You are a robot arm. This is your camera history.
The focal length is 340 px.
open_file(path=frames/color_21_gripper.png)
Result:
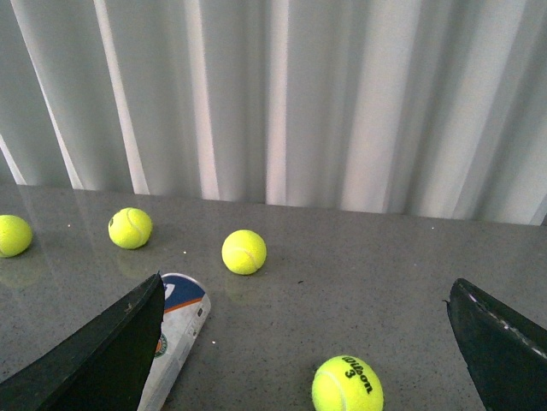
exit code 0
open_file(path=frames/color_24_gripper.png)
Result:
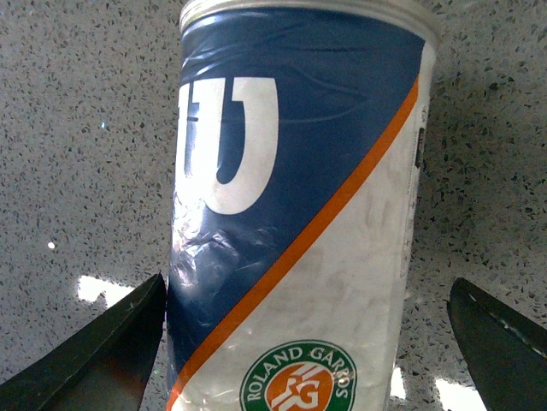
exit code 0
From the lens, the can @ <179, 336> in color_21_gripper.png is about 36.2 cm away.
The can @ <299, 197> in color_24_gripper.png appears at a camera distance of 7.3 cm.
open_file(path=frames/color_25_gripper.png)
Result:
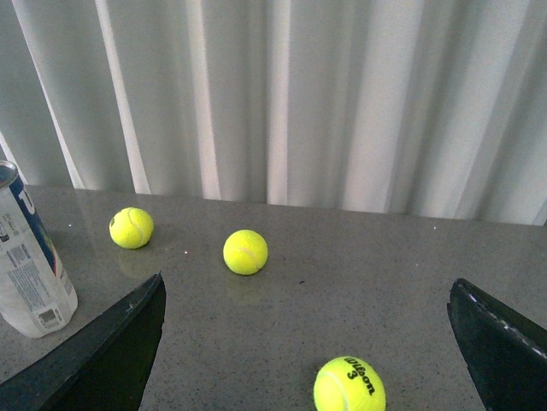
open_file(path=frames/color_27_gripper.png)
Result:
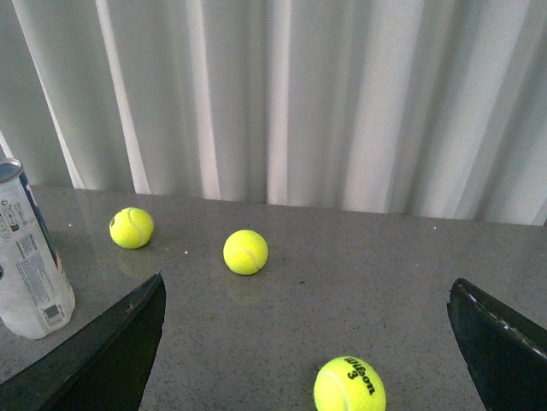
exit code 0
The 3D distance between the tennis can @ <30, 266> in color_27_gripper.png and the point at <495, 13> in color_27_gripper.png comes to 70.9 cm.
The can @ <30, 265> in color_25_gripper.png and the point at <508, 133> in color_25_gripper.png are 75.9 cm apart.
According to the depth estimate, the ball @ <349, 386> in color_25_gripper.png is 30.5 cm from the camera.
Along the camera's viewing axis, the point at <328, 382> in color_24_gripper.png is 8.0 cm out.
